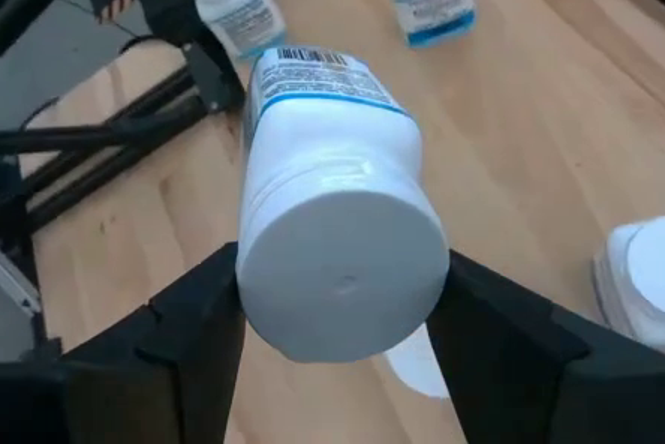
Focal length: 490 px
the white medicine bottle at pixel (333,204) max extent ... 0.071m.
distance from camera to the white medicine bottle at pixel (333,204) ... 0.080m.
the white medicine bottle at pixel (333,204) width ... 0.036m.
